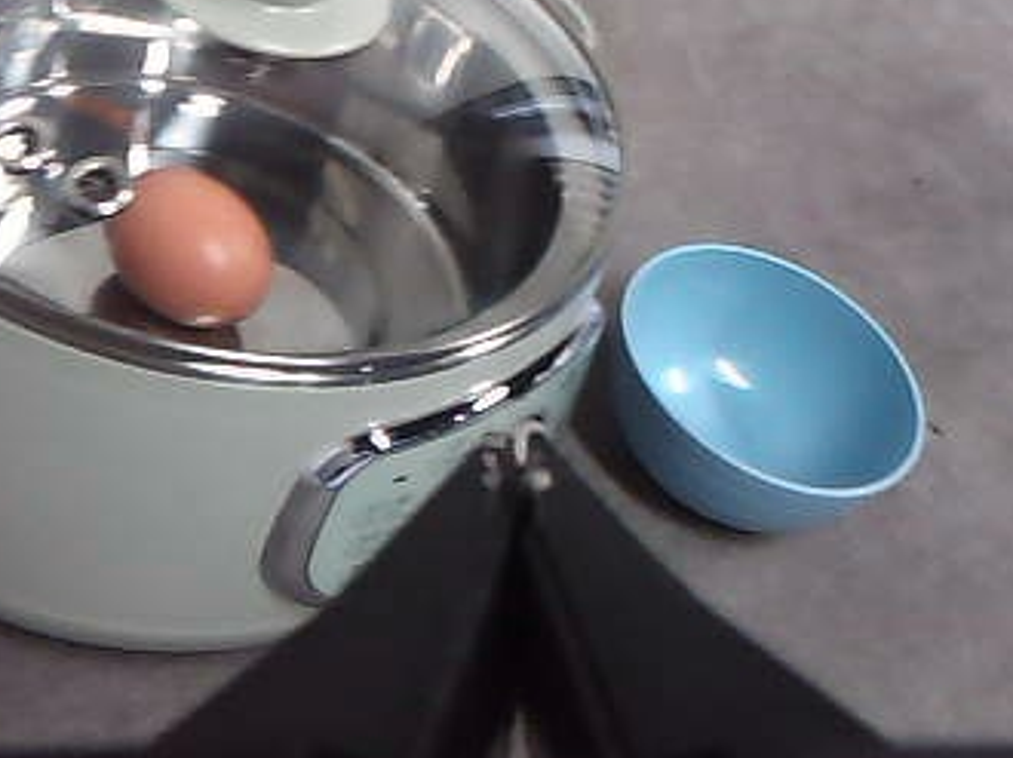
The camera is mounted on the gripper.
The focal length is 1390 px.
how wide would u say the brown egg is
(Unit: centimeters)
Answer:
5.0 cm
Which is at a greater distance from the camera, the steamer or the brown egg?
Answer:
The brown egg
